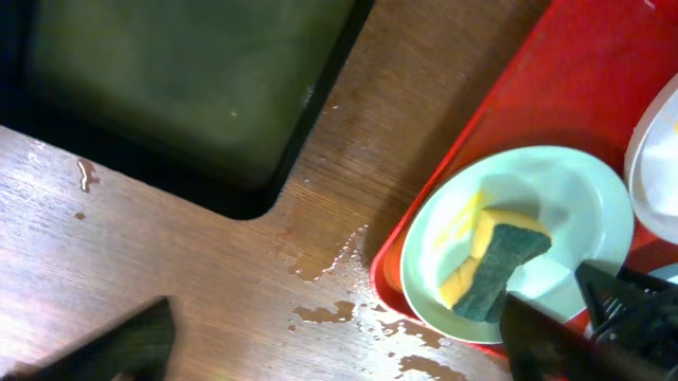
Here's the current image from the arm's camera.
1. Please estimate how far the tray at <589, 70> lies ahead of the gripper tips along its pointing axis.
18.1 centimetres
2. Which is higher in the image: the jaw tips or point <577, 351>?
the jaw tips
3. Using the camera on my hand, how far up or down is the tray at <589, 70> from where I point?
up by 4.4 centimetres
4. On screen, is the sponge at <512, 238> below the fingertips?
no
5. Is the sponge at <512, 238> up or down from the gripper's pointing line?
down
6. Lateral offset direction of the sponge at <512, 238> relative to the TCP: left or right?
right
